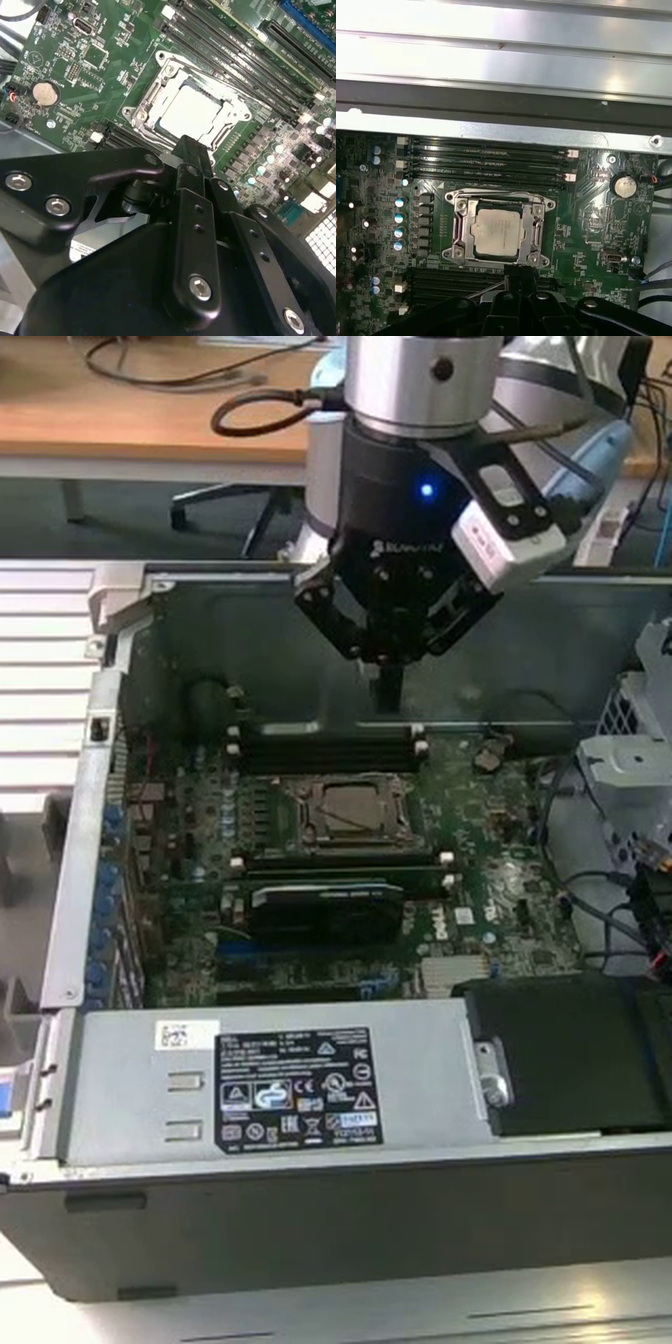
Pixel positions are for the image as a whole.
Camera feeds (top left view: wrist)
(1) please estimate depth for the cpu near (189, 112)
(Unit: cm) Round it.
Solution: 25 centimetres
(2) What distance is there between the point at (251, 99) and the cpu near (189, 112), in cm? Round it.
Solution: 6 centimetres
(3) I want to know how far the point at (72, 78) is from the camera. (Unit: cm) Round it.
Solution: 24 centimetres
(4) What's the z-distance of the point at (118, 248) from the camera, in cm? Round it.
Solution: 7 centimetres
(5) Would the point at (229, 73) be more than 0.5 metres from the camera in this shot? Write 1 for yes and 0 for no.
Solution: 0
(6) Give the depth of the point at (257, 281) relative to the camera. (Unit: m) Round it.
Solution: 0.07 metres
